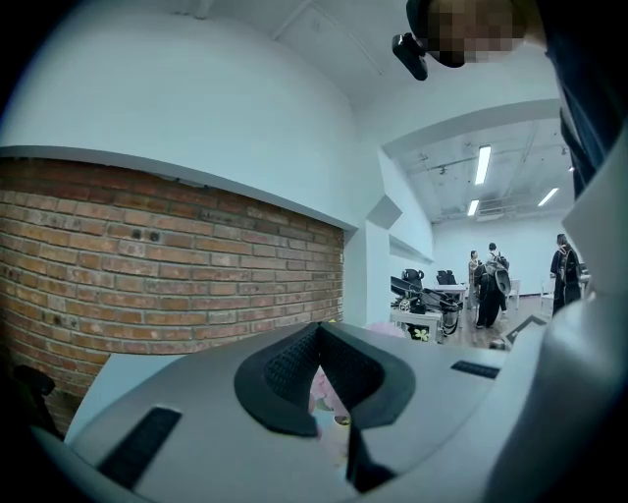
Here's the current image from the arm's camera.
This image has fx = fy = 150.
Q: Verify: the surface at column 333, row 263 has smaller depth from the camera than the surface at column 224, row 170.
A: No.
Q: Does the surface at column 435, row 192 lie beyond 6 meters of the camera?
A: No.
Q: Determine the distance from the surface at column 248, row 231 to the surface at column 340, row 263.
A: My estimate is 0.654 meters.
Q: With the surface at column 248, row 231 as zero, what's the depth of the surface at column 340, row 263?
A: Depth difference is 0.412 meters.
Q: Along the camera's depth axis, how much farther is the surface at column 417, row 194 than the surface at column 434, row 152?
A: by 1.208 meters
